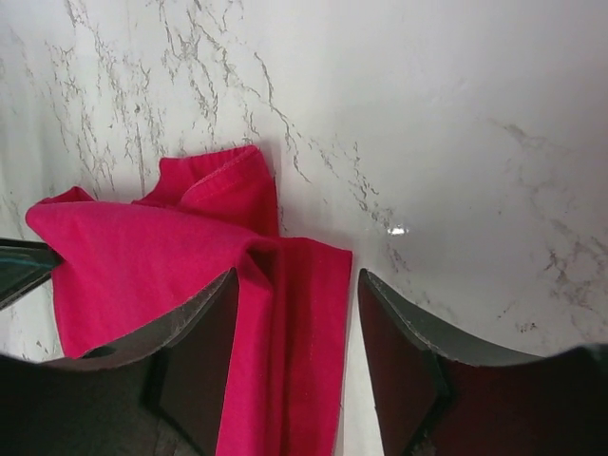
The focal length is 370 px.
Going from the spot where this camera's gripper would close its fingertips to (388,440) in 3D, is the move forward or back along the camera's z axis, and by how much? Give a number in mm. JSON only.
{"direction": "back", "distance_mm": 47}

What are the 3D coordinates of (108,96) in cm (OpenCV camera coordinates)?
(-13.9, -9.5, 26.5)

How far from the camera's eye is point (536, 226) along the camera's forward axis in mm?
120

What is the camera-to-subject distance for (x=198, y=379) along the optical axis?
9.1 centimetres

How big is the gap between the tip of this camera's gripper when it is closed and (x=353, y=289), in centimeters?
3.0

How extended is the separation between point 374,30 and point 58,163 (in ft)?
1.004

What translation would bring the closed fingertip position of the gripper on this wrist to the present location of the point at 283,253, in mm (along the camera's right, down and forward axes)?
(-6, -10, 16)

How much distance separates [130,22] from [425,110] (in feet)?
0.682

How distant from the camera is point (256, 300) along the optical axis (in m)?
0.159

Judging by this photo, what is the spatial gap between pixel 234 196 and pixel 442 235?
0.308 ft

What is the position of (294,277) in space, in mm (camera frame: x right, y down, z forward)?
(-4, 22, 168)

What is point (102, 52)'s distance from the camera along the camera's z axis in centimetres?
26.3

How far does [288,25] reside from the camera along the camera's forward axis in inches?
6.61

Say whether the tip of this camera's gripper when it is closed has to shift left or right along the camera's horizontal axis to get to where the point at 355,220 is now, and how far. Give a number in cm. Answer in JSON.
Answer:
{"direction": "right", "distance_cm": 2.5}

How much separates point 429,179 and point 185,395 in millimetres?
109

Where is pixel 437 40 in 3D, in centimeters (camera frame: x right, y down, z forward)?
(4.8, -6.7, 13.2)

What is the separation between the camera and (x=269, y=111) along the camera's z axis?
0.180 m

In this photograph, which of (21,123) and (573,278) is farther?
(21,123)

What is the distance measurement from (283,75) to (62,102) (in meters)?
0.239

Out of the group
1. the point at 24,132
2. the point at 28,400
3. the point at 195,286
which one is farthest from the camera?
the point at 24,132

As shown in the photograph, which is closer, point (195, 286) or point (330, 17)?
point (330, 17)

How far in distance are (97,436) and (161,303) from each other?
155 millimetres

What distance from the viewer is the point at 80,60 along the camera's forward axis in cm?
28.3

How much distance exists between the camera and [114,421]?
5.6 centimetres

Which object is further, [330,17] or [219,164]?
[219,164]

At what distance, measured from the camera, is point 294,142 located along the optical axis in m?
0.174

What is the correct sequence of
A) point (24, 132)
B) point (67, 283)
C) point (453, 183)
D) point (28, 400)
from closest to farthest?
point (28, 400)
point (453, 183)
point (67, 283)
point (24, 132)
